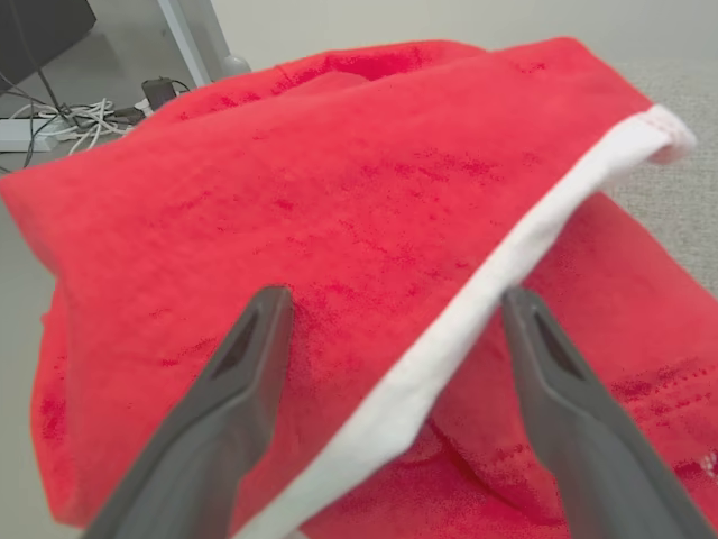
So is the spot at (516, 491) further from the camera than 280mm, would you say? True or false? false
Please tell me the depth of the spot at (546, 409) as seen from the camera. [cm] Roughly 7.8cm from the viewpoint.
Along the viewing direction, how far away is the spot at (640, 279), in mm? I'd estimate 139mm.
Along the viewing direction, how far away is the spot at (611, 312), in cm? That's 13.4cm.
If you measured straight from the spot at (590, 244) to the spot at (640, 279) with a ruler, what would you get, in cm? approx 1.6cm
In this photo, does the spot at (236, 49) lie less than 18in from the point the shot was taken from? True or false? false
